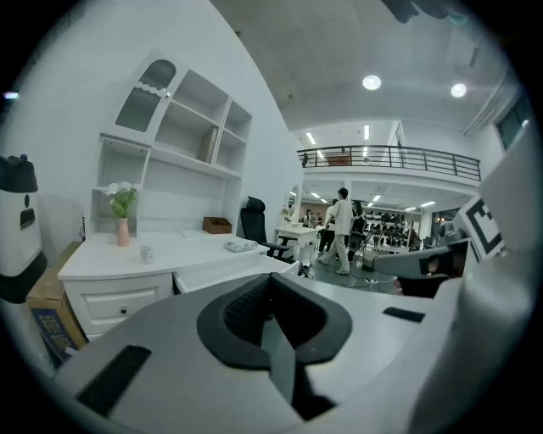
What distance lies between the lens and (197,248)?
0.606m

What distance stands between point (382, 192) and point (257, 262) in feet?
19.016

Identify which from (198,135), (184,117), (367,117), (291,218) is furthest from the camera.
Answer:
(367,117)

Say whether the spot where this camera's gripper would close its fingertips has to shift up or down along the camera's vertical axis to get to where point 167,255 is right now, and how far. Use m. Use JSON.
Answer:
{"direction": "down", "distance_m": 0.121}

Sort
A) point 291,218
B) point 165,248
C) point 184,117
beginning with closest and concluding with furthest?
point 165,248 < point 184,117 < point 291,218

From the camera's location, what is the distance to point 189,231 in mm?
873

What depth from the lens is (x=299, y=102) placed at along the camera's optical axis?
3612mm

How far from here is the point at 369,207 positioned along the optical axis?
455.6 cm

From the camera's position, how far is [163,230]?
0.752m

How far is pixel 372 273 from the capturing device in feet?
7.190

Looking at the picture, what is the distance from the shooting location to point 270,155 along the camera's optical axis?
1.666 meters

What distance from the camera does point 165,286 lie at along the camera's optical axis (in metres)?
0.343

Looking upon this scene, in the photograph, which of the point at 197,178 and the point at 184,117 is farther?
the point at 197,178

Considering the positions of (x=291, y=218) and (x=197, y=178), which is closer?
(x=197, y=178)

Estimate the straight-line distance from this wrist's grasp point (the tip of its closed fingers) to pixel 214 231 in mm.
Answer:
934

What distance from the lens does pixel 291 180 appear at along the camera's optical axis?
2.301m

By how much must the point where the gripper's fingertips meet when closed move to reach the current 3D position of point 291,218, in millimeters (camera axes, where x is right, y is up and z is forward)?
(370, -15, 2218)

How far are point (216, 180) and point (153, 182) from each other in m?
0.524

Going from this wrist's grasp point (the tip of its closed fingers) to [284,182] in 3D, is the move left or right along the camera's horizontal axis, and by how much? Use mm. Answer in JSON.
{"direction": "right", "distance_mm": 221}

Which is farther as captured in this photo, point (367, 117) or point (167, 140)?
point (367, 117)

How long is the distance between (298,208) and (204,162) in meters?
2.186

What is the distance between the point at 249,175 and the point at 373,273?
121.83 inches

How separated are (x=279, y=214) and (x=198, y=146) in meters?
1.497

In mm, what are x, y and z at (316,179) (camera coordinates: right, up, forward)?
(1641, 1287, 4418)

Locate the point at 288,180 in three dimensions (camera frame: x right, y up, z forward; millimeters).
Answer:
(319, 597, 2211)

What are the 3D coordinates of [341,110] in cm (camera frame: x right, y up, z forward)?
(224.0, 330.9, 308.4)

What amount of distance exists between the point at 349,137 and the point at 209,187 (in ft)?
16.758
